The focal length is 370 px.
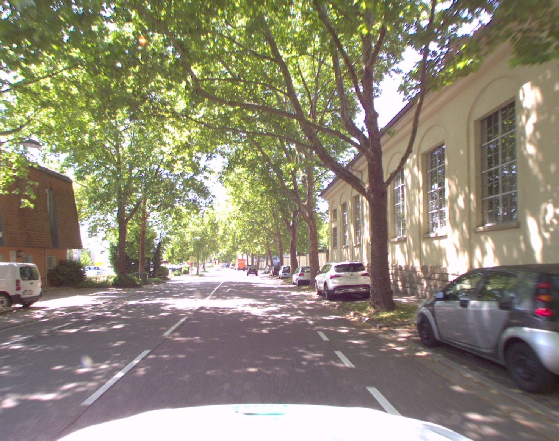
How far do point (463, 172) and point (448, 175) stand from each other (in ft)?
2.81

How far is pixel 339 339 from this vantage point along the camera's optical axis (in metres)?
7.35

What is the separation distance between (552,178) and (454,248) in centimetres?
449

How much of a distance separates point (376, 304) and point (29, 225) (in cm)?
2116

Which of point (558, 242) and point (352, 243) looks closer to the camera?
point (558, 242)

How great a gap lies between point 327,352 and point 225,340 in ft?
6.89

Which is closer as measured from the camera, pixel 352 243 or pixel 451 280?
pixel 451 280

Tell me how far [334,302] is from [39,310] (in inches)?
448

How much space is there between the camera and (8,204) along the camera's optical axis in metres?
20.0

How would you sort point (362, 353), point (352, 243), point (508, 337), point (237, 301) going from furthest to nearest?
point (352, 243)
point (237, 301)
point (362, 353)
point (508, 337)

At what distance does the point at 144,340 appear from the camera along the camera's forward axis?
7.24m

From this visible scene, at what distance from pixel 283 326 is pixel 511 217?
7.19 meters

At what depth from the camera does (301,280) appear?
2665 centimetres

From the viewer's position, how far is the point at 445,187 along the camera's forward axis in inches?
544

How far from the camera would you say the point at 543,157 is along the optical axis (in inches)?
365

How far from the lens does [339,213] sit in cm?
3024

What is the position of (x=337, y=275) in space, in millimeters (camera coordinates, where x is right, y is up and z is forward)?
(2435, -2390, 15790)

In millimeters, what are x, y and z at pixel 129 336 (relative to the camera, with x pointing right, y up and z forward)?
(-3318, -2527, 7640)

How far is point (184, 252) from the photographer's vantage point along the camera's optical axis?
63.7 metres

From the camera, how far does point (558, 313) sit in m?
4.91

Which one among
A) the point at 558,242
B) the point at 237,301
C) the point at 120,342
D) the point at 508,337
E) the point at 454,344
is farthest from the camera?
the point at 237,301

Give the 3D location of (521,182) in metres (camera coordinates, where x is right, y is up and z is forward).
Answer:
(6.11, 0.89, 9.99)

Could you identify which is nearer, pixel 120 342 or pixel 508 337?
pixel 508 337
